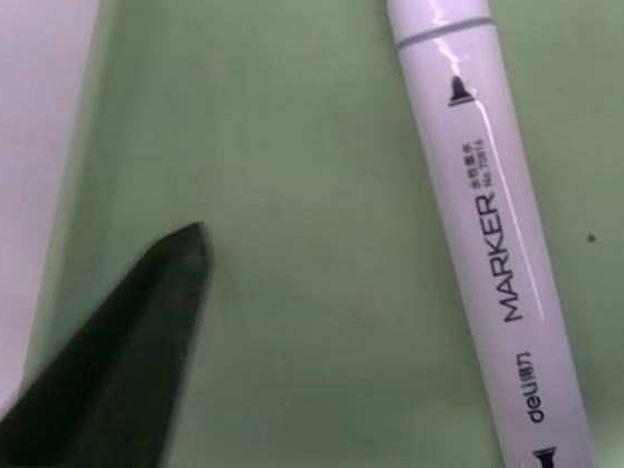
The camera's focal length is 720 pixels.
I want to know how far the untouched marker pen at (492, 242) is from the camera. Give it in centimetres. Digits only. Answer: 11
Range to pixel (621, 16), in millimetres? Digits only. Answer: 118
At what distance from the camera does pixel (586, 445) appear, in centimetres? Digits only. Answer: 12
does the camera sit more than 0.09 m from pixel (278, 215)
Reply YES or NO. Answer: YES
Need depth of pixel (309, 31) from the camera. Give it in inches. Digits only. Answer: 5
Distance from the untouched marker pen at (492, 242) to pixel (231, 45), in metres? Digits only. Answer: 0.06
